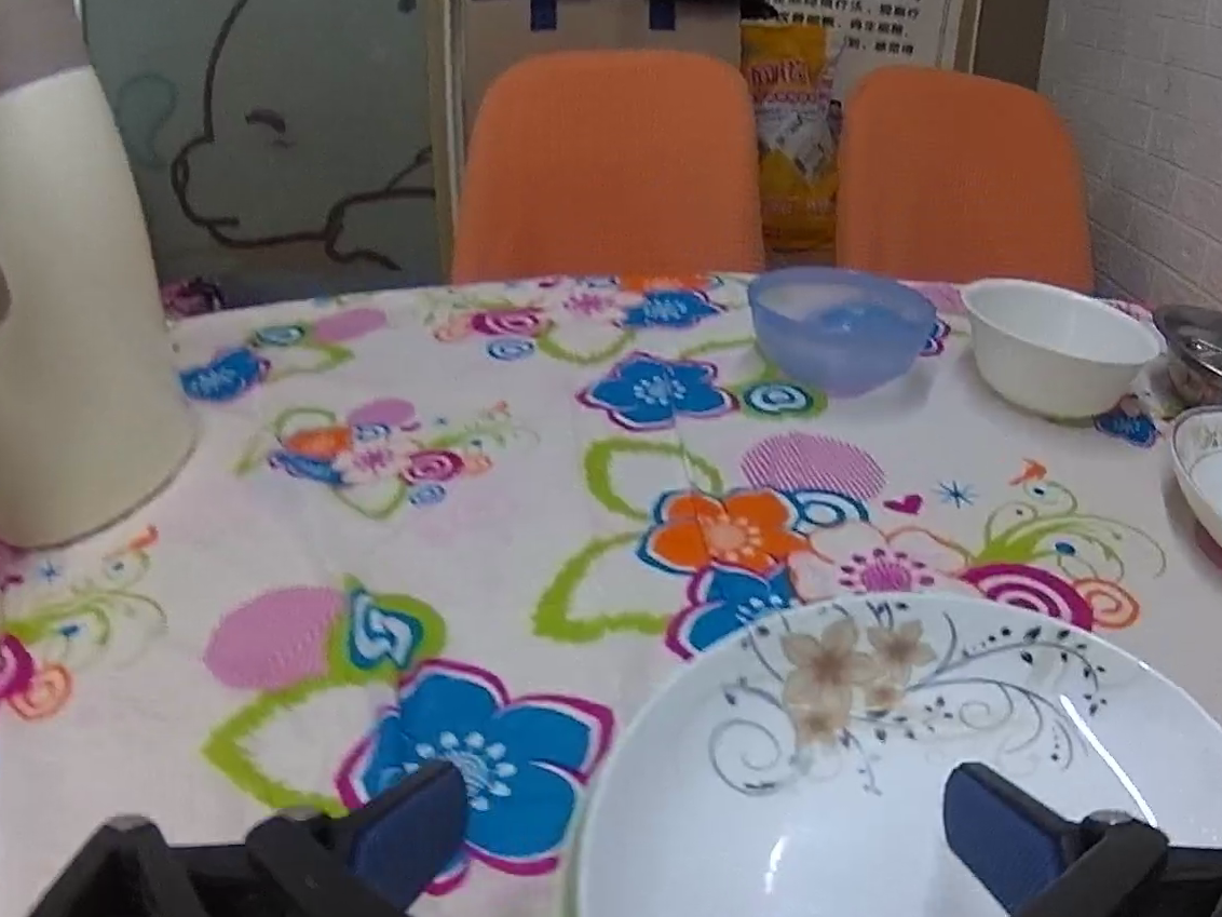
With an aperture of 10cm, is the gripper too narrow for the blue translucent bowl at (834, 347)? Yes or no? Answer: No.
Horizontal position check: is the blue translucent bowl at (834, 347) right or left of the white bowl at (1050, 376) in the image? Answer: Left.
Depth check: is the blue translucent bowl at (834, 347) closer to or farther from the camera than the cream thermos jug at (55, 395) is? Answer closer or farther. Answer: Farther.
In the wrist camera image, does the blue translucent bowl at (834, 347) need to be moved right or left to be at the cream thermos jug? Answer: Left.
